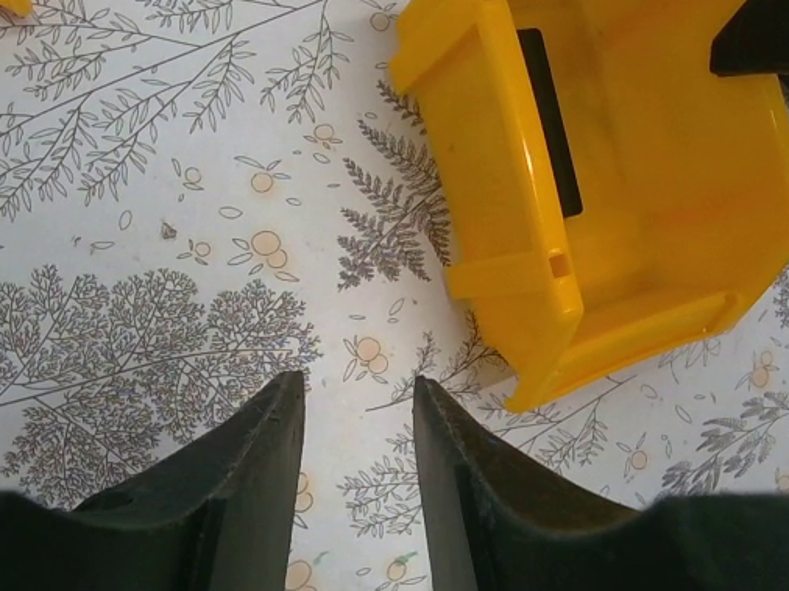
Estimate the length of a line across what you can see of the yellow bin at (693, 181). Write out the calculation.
Actual size ~ 12.5 cm
Opposite edges: (444, 186), (779, 94)
Size in the image = sqrt((779 - 444)**2 + (186 - 94)**2) = 347 px
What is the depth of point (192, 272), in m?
0.23
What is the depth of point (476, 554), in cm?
7.0
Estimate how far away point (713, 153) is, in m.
0.24
